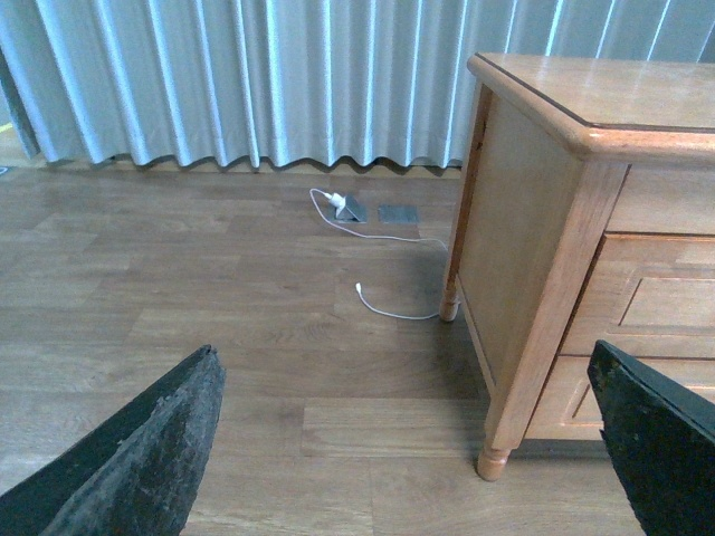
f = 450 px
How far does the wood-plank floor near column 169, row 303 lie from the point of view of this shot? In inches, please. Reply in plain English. Roughly 38.5 inches.
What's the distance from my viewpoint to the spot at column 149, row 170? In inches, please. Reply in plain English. It's 62.9 inches away.
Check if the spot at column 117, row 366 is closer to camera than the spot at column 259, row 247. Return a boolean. true
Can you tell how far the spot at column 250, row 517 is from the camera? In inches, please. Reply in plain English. I'd estimate 23.4 inches.
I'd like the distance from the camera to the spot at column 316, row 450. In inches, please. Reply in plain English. That's 27.0 inches.
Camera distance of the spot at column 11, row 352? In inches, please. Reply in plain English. Approximately 33.4 inches.
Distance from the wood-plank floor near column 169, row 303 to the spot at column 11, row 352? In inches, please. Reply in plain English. About 11.6 inches, straight-line.
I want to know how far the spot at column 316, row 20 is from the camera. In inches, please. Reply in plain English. I'd estimate 52.9 inches.
